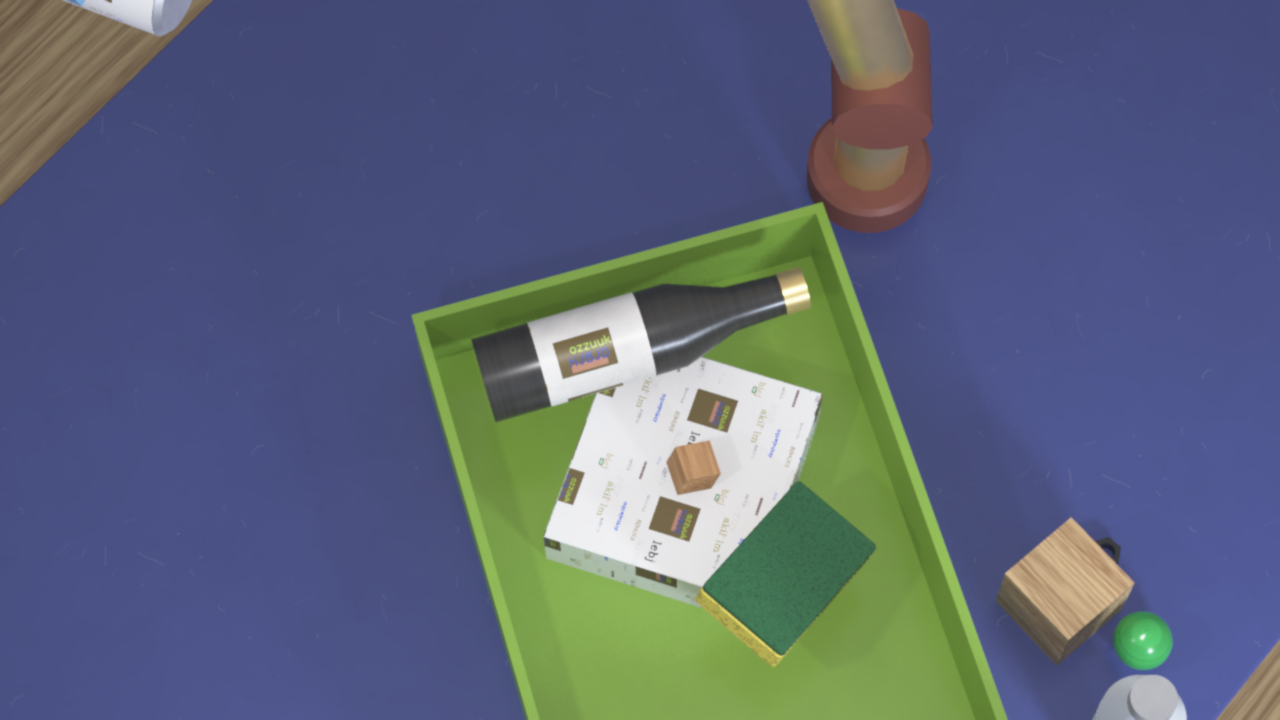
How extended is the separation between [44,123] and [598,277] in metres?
1.145

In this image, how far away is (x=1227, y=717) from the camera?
8.664 feet

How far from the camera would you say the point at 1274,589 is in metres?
1.919

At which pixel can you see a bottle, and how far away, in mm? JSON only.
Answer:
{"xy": [624, 339], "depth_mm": 1879}

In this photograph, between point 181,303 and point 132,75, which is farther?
point 132,75

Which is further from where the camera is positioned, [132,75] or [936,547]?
[132,75]

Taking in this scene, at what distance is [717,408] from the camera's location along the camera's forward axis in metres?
1.921

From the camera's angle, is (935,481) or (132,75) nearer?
(935,481)

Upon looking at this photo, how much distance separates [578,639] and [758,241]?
310mm

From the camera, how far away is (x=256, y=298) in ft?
6.606

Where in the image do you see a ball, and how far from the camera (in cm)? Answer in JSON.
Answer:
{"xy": [1142, 640], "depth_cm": 186.6}

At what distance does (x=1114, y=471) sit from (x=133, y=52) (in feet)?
4.500

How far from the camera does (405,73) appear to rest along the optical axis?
2.083 meters

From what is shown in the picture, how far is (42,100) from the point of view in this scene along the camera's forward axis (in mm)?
2912

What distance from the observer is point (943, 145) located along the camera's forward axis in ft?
6.740

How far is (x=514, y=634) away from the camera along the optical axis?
183.5cm

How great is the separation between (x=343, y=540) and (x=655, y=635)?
0.230 meters

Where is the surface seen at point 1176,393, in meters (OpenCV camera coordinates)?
(0.383, 0.024, 1.976)

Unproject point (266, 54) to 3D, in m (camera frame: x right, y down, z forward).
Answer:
(-0.282, -0.231, 2.091)
